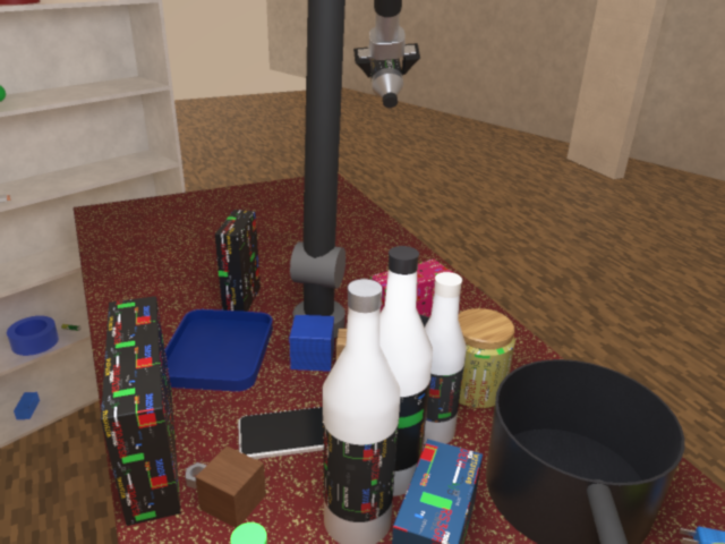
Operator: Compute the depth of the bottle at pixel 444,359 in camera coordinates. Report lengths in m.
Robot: Depth: 0.721 meters.
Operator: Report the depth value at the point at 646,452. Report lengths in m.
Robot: Estimated at 0.732 meters.
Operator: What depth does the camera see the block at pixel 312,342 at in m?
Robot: The depth is 0.891 meters.
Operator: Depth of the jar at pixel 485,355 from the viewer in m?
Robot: 0.801 meters or so.
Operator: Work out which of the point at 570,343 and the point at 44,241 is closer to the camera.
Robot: The closer one is the point at 44,241.
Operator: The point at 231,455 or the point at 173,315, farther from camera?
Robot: It's the point at 173,315.
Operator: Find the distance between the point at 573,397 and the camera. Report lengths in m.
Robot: 0.786 meters, roughly.
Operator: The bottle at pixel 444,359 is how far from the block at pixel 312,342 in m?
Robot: Around 0.241 meters.
